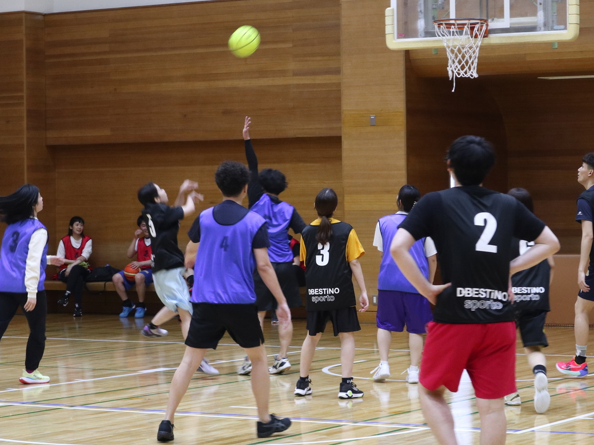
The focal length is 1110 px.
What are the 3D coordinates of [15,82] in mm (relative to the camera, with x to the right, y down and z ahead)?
(-4522, -2247, 17986)

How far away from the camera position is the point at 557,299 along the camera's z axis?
14.8 m

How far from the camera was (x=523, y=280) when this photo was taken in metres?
8.30

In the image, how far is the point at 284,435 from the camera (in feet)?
24.2

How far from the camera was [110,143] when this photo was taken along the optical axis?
59.3ft

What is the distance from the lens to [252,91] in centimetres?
1672

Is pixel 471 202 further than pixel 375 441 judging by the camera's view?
No

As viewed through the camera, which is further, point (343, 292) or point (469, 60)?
point (469, 60)

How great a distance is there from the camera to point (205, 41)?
55.6ft

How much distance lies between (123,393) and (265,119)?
308 inches

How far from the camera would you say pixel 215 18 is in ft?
55.4

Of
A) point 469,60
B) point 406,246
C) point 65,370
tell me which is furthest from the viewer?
point 469,60

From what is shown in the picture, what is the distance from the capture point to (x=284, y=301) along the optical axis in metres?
6.83

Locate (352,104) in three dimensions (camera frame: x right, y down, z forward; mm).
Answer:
(758, -1632, 15259)

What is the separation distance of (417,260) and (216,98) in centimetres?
854

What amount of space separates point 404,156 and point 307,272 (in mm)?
6268

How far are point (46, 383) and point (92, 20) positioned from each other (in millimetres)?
9039

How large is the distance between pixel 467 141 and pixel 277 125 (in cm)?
1141

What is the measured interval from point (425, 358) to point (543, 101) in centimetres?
1238

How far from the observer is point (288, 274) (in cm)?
1041

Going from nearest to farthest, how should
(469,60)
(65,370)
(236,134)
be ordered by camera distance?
(65,370) < (469,60) < (236,134)

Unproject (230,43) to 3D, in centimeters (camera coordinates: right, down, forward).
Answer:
(-88, -239, 1479)

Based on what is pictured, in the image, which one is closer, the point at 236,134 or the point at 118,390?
the point at 118,390
